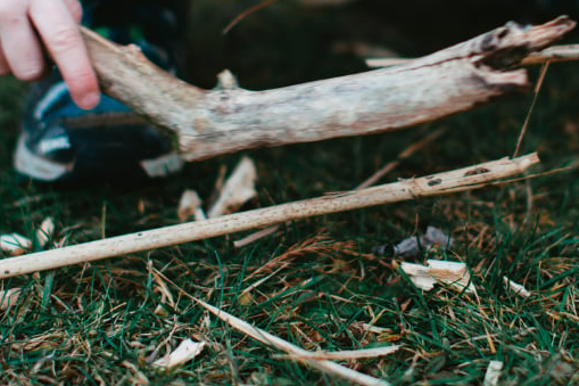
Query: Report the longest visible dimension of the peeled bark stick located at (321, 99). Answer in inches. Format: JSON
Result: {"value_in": 7.8}
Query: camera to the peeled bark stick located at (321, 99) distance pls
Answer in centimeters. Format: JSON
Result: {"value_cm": 43.2}
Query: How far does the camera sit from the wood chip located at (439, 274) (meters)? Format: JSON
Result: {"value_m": 0.446}
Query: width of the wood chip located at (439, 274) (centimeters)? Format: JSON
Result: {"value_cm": 1.2}
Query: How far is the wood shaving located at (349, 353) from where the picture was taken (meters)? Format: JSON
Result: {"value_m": 0.414}
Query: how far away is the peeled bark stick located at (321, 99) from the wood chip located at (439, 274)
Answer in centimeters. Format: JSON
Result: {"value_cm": 9.2}
